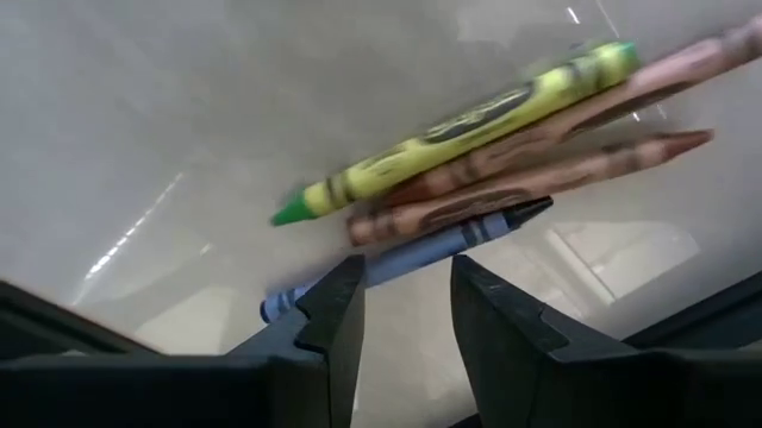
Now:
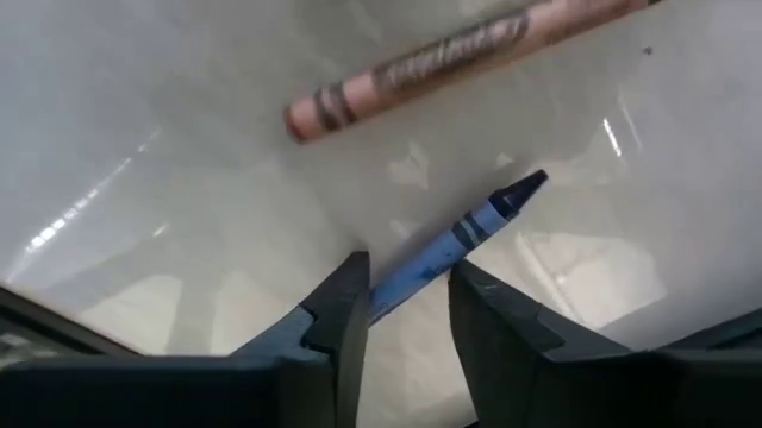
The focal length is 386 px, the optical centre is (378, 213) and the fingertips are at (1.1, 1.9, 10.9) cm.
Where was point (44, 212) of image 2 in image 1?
[101, 242]
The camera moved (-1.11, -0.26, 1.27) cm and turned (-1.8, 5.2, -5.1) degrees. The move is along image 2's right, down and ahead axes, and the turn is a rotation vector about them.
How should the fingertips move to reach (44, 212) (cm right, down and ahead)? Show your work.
Match in image 1: (101, 242)
Lens distortion: small, but the parallax is too slight for a reliable depth
Depth ≈ 9.7 cm
Right of the camera ≈ -8.5 cm
Down from the camera ≈ 0.0 cm
Offset = (right, down, depth) - fingertips = (-8.5, 0.0, 9.7) - (1.1, 1.9, 10.9) = (-9.6, -1.9, -1.2) cm
If I closed now, would that point be between the fingertips? no
